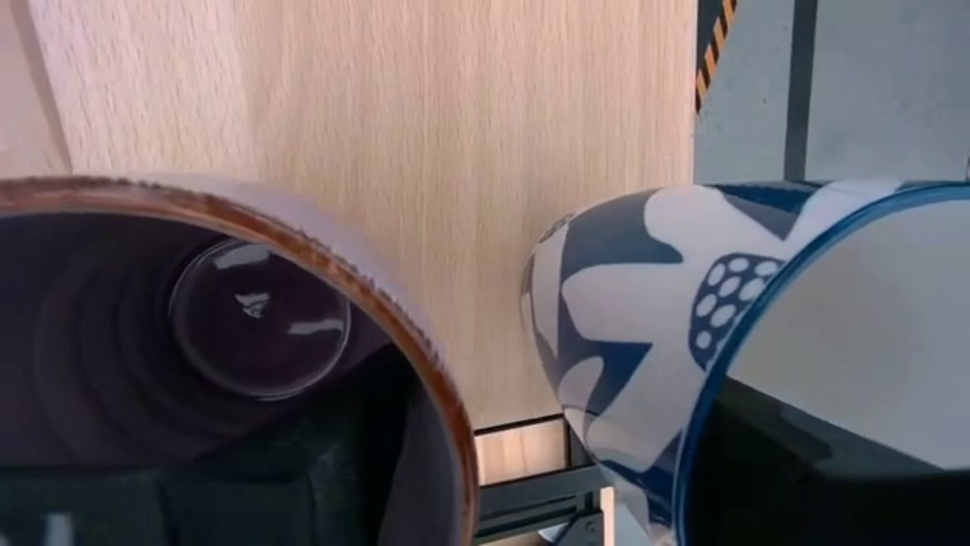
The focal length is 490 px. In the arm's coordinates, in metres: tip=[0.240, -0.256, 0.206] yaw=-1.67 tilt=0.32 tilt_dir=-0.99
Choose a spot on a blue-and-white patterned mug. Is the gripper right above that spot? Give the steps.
Blue-and-white patterned mug: pixel (667, 326)
Going straight down, the gripper lands at: (466, 301)
Error right in the image ≈ 0.013 m
Error up in the image ≈ 0.014 m, after correcting for the viewing angle (in raw pixels, the point is below the landing spot)
Image right, in the arm's axes = (cos(yaw), sin(yaw)) = (cos(-1.67), sin(-1.67)) = (-0.099, -0.995)
Image up, in the arm's axes = (-sin(yaw), cos(yaw)) = (0.995, -0.099)
Move = error right × image right + error up × image up = 0.013 × (-0.099, -0.995) + 0.014 × (0.995, -0.099) = (0.013, -0.014) m
New position = tip + move = (0.240, -0.256) + (0.013, -0.014) = (0.253, -0.270) m
Distance to move = √(0.013² + (-0.014)²) = 0.019 m
Lined up (within 0.02 m)? 0.019 < 0.02, so yes
